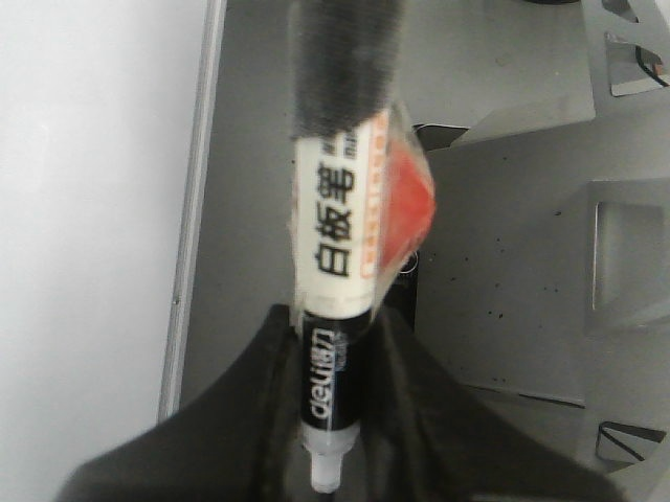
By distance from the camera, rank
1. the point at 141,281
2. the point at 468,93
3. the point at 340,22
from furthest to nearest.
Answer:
the point at 468,93
the point at 141,281
the point at 340,22

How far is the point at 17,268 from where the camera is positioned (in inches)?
10.62

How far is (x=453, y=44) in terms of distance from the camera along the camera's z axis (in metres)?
1.165

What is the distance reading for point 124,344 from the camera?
0.330 m

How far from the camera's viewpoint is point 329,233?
93 mm

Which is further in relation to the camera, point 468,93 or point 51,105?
point 468,93

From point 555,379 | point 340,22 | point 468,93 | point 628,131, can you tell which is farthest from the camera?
point 468,93

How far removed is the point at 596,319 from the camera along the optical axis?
1.618ft

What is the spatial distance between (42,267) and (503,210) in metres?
0.527

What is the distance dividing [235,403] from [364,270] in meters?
0.034

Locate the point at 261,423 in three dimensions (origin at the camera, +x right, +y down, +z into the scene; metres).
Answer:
(-0.010, 0.027, 0.072)

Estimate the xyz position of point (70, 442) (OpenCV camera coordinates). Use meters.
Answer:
(-0.152, 0.123, 0.296)

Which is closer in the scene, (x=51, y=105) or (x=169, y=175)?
(x=51, y=105)

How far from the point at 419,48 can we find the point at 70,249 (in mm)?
1015

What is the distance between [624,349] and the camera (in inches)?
18.27

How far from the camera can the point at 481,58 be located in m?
1.165

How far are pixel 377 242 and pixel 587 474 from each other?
49 mm

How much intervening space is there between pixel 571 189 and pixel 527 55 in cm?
73.8

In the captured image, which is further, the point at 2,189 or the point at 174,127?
the point at 174,127

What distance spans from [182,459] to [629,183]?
505 mm

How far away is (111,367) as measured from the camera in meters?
0.322

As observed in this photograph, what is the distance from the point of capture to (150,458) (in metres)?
0.061

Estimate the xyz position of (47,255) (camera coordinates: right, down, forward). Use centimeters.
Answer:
(-15.8, 1.5, 28.4)
